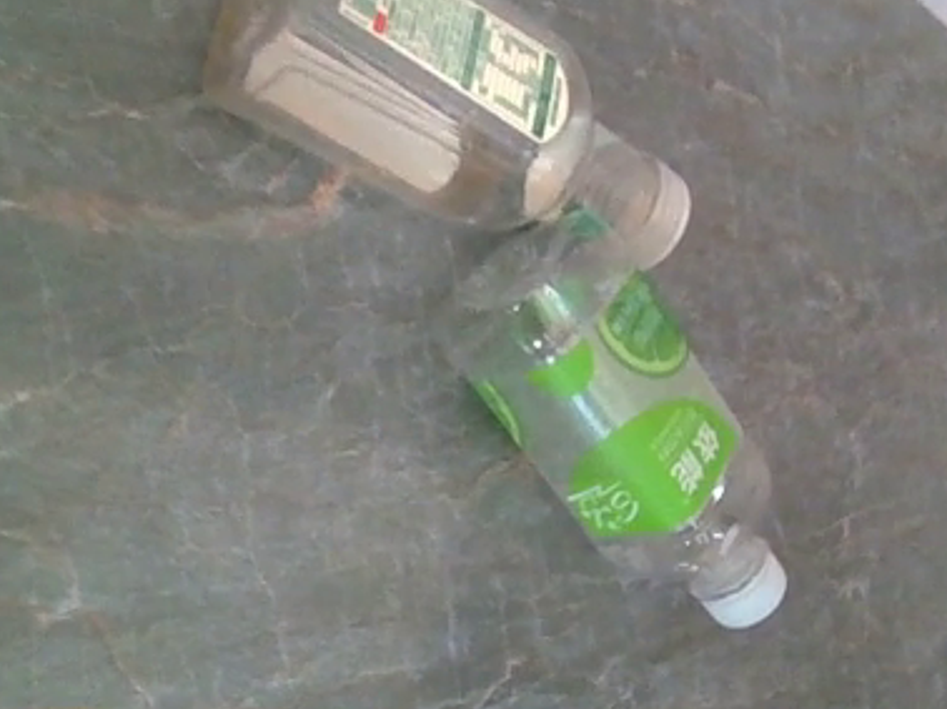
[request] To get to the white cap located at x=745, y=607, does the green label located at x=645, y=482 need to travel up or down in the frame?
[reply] down
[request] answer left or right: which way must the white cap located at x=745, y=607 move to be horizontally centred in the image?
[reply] left
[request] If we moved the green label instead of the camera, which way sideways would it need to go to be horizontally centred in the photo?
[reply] left
